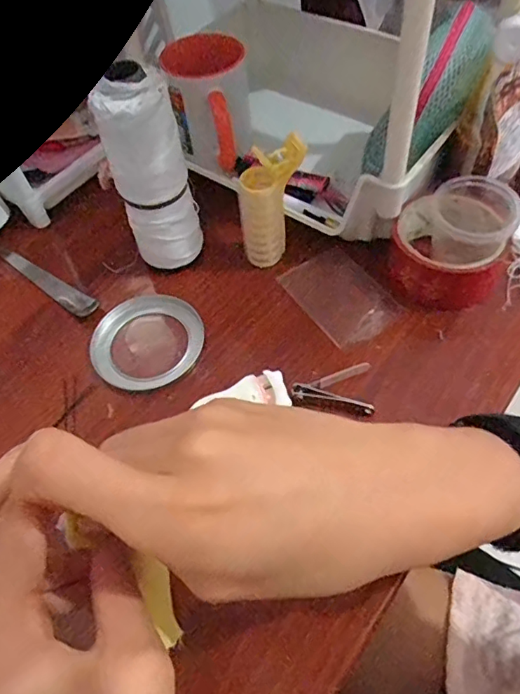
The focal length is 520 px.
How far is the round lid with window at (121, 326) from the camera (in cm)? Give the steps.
Edge pixels: (89, 344), (204, 344)
Actual span ≈ 9.3 cm
Span in pixels = 204 − 89 = 115 px
Depth = focal length × actual span ÷ span in pixels = 520 × 9.3 ÷ 115 = 42.1 cm
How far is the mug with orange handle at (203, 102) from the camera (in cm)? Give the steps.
Edge pixels: (204, 32), (215, 172)
Actual span ≈ 13.6 cm
Span in pixels = √((215 − 204)² + (172 − 32)²) = 140 px
Depth = focal length × actual span ÷ span in pixels = 520 × 13.6 ÷ 140 = 50.5 cm
